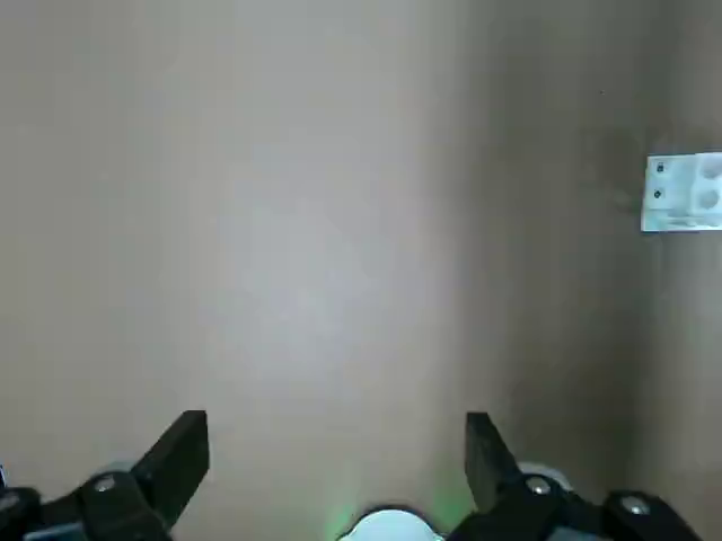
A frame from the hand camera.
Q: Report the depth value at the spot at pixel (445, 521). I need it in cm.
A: I'd estimate 72.6 centimeters.
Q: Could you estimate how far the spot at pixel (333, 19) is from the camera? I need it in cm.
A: Estimated at 56.0 centimeters.
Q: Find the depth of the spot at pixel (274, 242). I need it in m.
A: Approximately 0.632 meters.
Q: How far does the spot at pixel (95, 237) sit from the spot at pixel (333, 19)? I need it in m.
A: Roughly 0.458 meters in a straight line.
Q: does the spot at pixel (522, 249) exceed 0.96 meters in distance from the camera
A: No.
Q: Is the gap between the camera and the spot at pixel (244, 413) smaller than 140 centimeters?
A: Yes.
